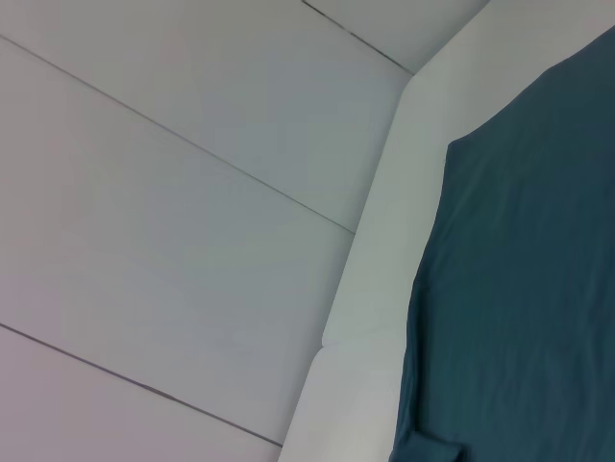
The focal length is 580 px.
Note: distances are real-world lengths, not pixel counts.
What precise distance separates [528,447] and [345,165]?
679 mm

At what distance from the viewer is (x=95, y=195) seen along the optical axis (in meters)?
0.867

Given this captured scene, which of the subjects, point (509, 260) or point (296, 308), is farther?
point (296, 308)

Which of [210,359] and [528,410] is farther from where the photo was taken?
[210,359]

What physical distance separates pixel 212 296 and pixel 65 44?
17.90 inches

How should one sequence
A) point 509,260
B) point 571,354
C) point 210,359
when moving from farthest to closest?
point 210,359 → point 509,260 → point 571,354

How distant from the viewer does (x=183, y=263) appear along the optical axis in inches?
34.92

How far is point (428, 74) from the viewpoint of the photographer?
1.046 meters

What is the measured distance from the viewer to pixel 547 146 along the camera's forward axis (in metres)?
0.591

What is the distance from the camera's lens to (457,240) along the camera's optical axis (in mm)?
670

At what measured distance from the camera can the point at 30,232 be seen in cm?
82.1

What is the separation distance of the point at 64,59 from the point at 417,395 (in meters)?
0.726

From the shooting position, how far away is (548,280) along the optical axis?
501mm

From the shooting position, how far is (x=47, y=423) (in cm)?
76.6

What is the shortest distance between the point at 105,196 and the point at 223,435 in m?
0.390

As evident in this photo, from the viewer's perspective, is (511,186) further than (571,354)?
Yes

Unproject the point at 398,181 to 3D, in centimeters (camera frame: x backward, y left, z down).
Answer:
(-93.5, -13.6, -8.4)

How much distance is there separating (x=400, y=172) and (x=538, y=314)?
1.591ft

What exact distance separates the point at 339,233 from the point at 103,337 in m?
0.412

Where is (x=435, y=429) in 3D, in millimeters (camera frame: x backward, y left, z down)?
(-543, -113, 182)

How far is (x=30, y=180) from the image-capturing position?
84.1 cm

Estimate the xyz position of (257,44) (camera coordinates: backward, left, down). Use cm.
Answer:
(-104.2, 10.0, -33.6)

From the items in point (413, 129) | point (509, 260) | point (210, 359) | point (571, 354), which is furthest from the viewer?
point (413, 129)
